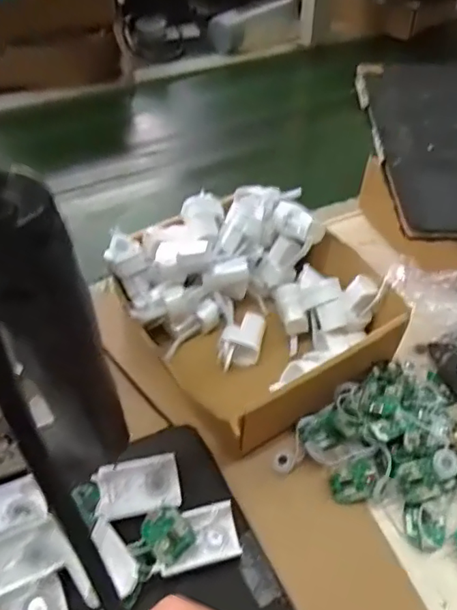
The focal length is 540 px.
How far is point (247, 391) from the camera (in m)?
0.433
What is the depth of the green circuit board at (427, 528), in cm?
38.9
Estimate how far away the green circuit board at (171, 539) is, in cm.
35.5
